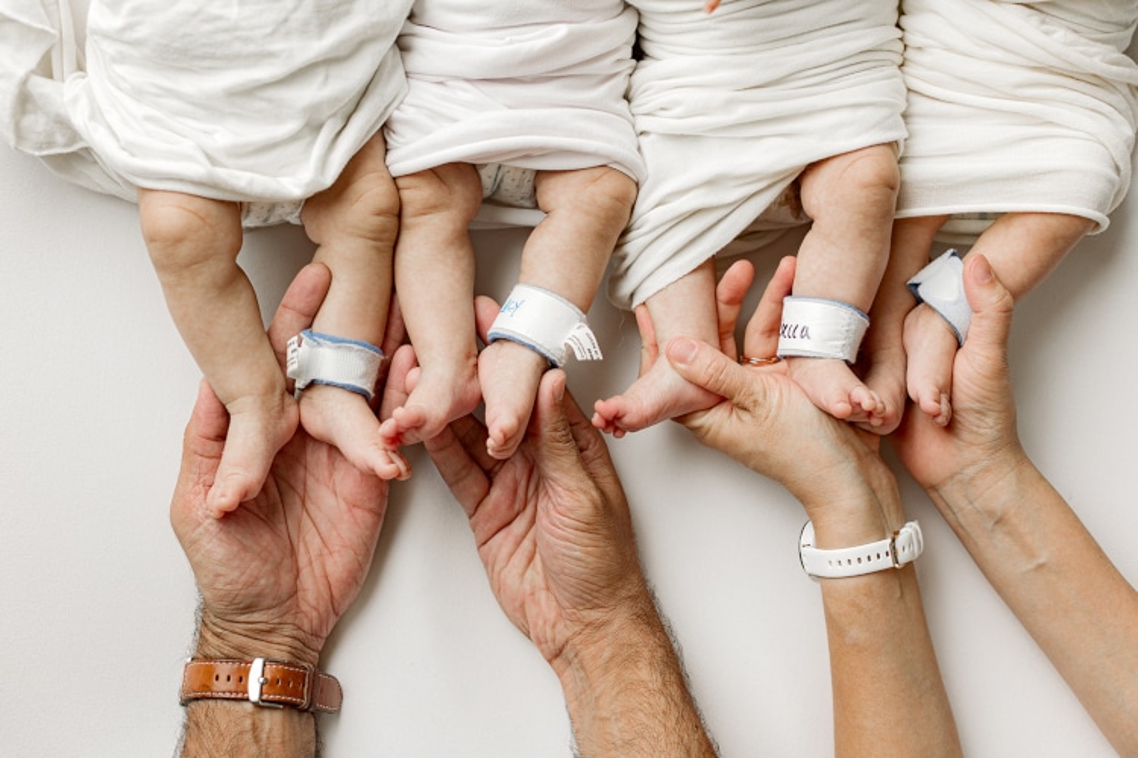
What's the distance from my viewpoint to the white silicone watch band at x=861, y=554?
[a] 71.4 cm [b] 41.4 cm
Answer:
a
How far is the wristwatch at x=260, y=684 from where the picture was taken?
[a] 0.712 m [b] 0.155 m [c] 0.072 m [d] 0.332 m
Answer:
a
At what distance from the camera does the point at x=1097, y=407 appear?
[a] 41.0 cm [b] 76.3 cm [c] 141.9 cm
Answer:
b
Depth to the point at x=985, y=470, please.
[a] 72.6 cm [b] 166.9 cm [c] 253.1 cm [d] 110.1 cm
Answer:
a
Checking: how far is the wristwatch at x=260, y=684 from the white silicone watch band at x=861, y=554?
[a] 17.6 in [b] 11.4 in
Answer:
b
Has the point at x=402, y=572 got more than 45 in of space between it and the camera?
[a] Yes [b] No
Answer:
b
